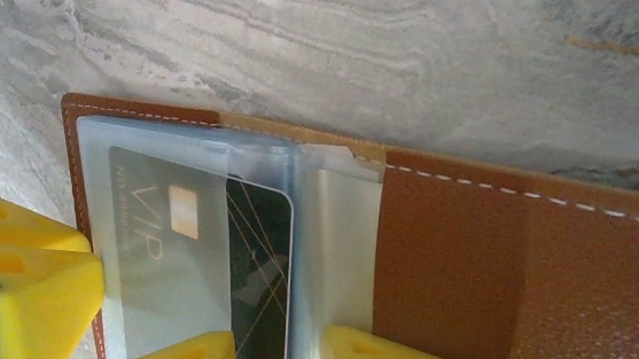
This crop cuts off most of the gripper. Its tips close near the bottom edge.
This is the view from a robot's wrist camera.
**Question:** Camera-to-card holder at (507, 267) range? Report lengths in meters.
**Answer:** 0.068 meters.

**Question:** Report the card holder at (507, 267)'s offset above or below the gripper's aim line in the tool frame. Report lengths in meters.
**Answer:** Up: 0.030 meters.

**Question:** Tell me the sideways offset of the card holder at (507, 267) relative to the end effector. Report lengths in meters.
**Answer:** Right: 0.035 meters.

